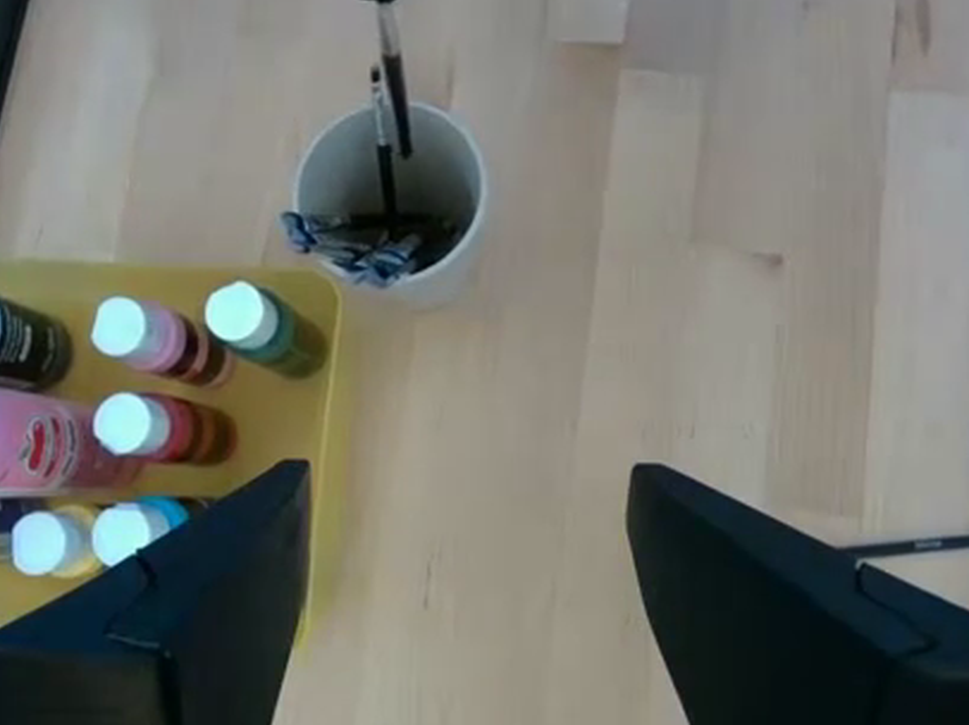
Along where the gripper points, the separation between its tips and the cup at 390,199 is 11.0in.
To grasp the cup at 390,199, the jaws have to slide left.
